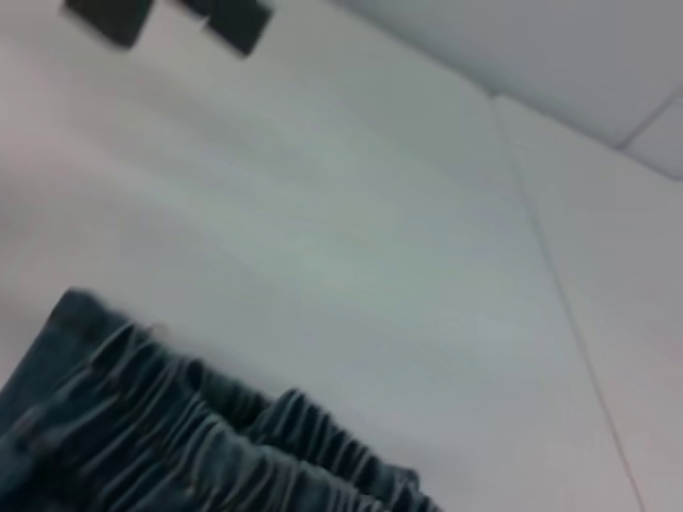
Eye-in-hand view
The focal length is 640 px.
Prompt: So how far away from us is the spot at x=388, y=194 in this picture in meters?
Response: Relative to the camera, the spot at x=388, y=194 sits at a depth of 0.450 m.

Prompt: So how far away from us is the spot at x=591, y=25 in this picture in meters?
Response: Relative to the camera, the spot at x=591, y=25 sits at a depth of 0.620 m.

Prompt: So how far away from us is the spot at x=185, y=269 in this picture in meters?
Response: Relative to the camera, the spot at x=185, y=269 sits at a depth of 0.315 m.

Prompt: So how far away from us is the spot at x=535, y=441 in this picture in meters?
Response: Relative to the camera, the spot at x=535, y=441 sits at a depth of 0.358 m.

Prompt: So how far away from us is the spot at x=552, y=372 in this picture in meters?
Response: Relative to the camera, the spot at x=552, y=372 sits at a depth of 0.407 m.

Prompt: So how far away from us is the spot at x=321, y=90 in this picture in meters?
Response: Relative to the camera, the spot at x=321, y=90 sits at a depth of 0.494 m.

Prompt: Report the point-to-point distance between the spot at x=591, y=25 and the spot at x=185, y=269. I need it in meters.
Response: The Euclidean distance from the spot at x=591, y=25 to the spot at x=185, y=269 measures 0.491 m.

